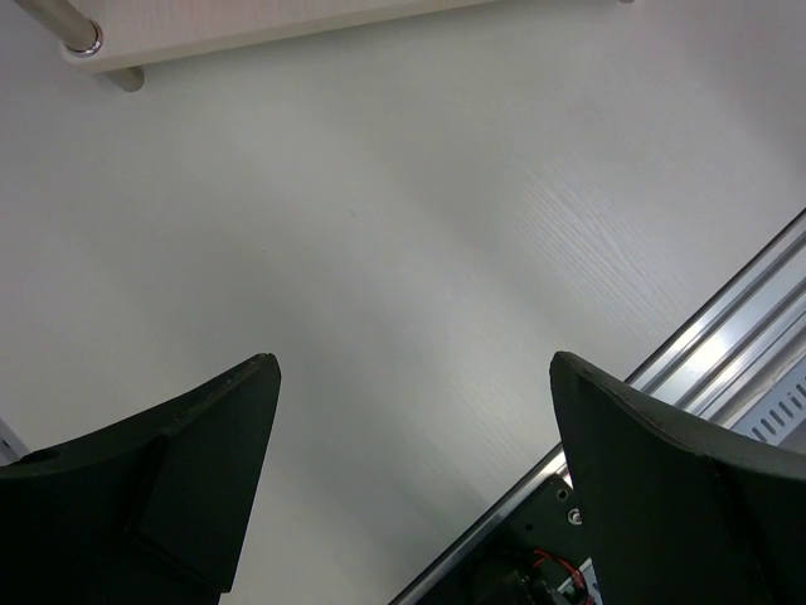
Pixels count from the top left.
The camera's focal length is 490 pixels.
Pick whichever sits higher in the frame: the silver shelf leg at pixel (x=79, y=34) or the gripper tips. the silver shelf leg at pixel (x=79, y=34)
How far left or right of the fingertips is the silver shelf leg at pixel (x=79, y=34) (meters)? 0.249 meters left
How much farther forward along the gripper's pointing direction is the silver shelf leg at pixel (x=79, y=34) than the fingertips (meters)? 0.301 meters
